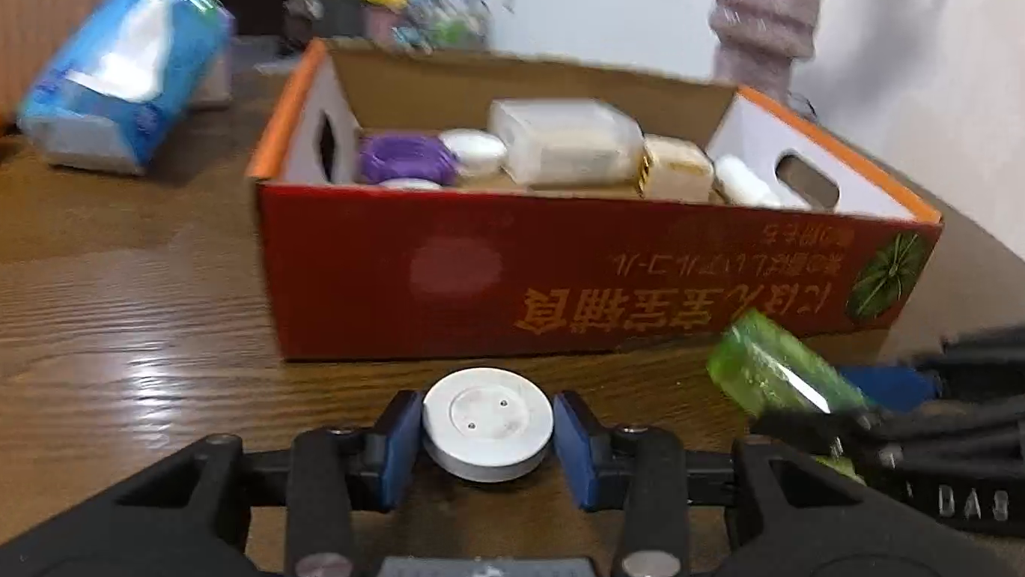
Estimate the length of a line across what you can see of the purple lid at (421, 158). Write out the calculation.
True size ≈ 5.5 cm
Edges: (359, 157), (456, 160)
Size in pixels = √((456 − 359)² + (160 − 157)²) = 97 px
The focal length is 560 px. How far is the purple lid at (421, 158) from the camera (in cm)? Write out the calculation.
Depth = focal length × true size ÷ size in pixels = 560 × 5.5 ÷ 97 = 31.8 cm
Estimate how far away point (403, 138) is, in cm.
32.7
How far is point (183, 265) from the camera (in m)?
0.234
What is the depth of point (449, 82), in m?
0.365
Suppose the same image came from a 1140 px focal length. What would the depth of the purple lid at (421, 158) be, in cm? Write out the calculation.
Depth = focal length × true size ÷ size in pixels = 1140 × 5.5 ÷ 97 = 64.6 cm
